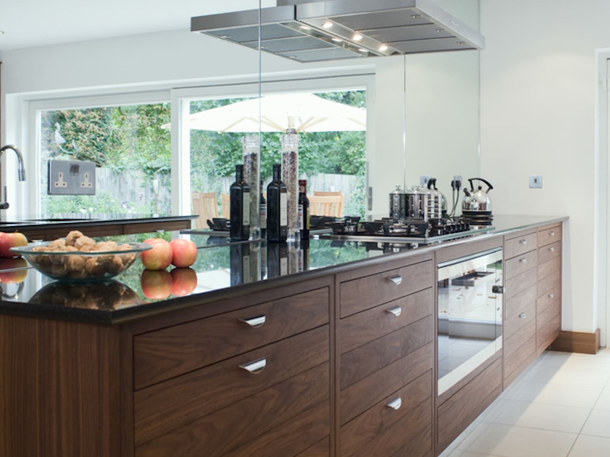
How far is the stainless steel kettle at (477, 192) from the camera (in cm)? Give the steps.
Endpoints: (477, 177), (477, 211)
True span ≈ 18.7 cm
Span in pixels = 211 − 177 = 34 px
Focal length ≈ 680 px
Distance = focal length × true span / span in pixels = 680 × 18.7 / 34 = 374.0 cm
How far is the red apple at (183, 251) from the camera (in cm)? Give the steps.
Endpoints: (183, 238), (183, 268)
True span ≈ 7.0 cm
Span in pixels = 268 − 238 = 30 px
Distance = focal length × true span / span in pixels = 680 × 7.0 / 30 = 158.7 cm
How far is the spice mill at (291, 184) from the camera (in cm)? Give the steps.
Endpoints: (290, 129), (290, 241)
True span ≈ 40.3 cm
Span in pixels = 241 − 129 = 112 px
Distance = focal length × true span / span in pixels = 680 × 40.3 / 112 = 244.7 cm
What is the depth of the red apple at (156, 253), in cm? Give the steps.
Endpoints: (156, 237), (156, 270)
True span ≈ 7.6 cm
Span in pixels = 270 − 237 = 33 px
Distance = focal length × true span / span in pixels = 680 × 7.6 / 33 = 156.6 cm
